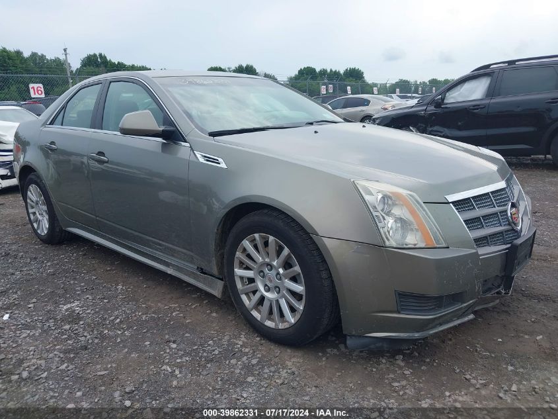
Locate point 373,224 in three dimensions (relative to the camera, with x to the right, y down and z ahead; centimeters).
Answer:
(46, 7, 237)

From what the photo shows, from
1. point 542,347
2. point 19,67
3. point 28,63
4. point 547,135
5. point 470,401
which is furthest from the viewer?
point 28,63

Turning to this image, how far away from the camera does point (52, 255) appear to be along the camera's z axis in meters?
4.67

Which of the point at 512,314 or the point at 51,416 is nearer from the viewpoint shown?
the point at 51,416

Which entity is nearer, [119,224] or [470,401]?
[470,401]

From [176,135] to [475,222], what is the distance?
6.35ft

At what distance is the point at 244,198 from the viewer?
110 inches

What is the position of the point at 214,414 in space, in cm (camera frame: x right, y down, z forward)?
(-31, 97, 232)

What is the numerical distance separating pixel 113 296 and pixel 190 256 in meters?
0.83

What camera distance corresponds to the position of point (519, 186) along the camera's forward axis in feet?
10.8

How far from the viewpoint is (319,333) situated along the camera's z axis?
266 centimetres

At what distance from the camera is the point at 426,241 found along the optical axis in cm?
237

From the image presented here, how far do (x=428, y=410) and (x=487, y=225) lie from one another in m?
0.99

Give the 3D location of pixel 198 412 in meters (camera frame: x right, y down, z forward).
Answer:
(-0.38, 0.96, 2.32)

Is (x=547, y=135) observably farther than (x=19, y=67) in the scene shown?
No

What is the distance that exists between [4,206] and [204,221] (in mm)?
5234

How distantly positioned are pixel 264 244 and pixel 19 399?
1475 millimetres

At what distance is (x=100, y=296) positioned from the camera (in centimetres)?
368

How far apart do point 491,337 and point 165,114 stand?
2.53 m

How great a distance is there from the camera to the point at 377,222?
2.38 m

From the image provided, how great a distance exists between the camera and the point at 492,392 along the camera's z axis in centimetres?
236

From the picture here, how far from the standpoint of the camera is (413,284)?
236 cm

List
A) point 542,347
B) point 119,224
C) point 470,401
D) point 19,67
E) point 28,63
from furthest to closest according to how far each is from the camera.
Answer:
point 28,63 > point 19,67 > point 119,224 > point 542,347 > point 470,401
